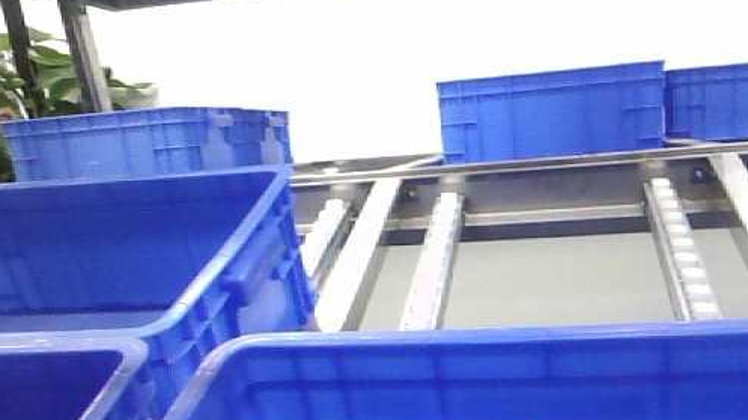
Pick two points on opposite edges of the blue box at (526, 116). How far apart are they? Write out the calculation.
True size ≈ 42.2 cm
Opposite edges: (442, 125), (661, 104)
Size in pixels = √((661 − 442)² + (125 − 104)²) = 220 px
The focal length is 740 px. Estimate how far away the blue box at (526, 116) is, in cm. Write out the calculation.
Depth = focal length × true size / size in pixels = 740 × 42.2 / 220 = 141.9 cm
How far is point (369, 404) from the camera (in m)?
0.49
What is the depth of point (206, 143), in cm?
159.4
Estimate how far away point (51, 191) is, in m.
0.82
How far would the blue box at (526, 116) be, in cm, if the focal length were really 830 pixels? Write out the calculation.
Depth = focal length × true size / size in pixels = 830 × 42.2 / 220 = 159.2 cm
